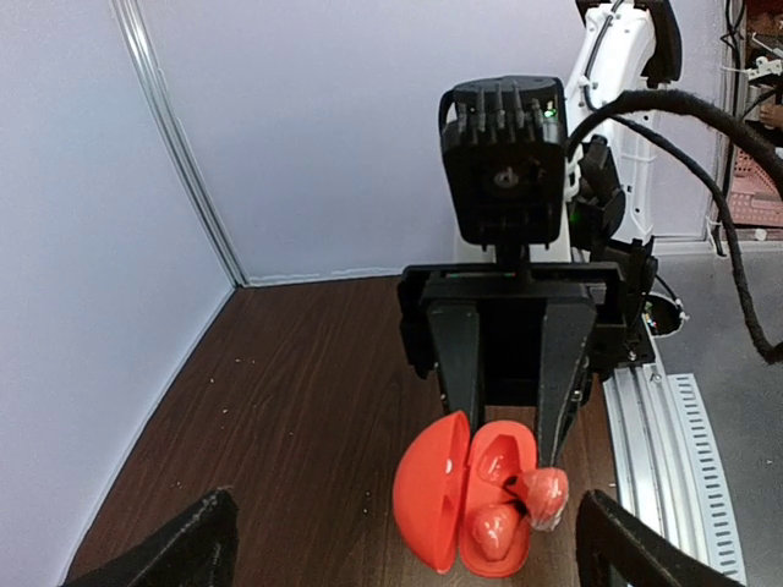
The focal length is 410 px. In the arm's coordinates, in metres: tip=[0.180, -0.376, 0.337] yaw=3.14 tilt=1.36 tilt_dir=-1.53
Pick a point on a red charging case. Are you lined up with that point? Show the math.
Red charging case: at (447, 482)
Going straight down, the gripper lands at: (412, 529)
Error right in the image ≈ 0.010 m
Error up in the image ≈ 0.011 m
Image right, in the arm's axes = (cos(yaw), sin(yaw)) = (cos(3.14), sin(3.14)) = (-1.000, 0.002)
Image up, in the arm's axes = (-sin(yaw), cos(yaw)) = (-0.002, -1.000)
Move = error right × image right + error up × image up = 0.010 × (-1.000, 0.002) + 0.011 × (-0.002, -1.000) = (-0.010, -0.011) m
New position = tip + move = (0.180, -0.376) + (-0.010, -0.011) = (0.170, -0.387) m
Distance to move = √((-0.010)² + (-0.011)²) = 0.015 m
Lined up (within 0.02 m)? 0.015 < 0.02, so yes
